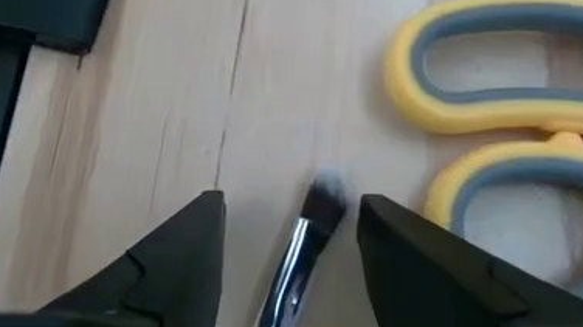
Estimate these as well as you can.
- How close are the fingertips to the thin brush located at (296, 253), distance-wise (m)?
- Roughly 0.012 m.
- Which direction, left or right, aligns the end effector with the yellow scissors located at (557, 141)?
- Right.
